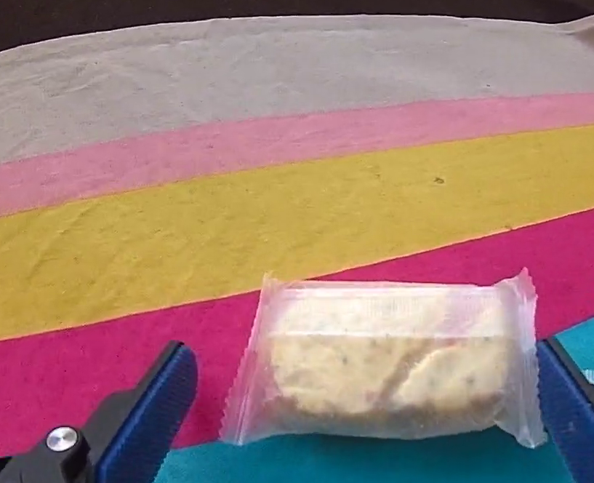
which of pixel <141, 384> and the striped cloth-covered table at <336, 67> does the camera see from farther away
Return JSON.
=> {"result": "striped cloth-covered table at <336, 67>"}
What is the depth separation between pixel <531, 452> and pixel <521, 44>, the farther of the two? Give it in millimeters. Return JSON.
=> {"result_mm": 97}
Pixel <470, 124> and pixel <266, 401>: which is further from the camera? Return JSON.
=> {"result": "pixel <470, 124>"}
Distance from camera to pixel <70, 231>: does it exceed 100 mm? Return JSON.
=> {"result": true}
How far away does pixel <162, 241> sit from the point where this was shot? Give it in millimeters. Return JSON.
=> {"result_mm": 147}
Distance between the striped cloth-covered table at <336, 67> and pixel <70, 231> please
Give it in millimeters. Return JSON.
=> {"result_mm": 129}
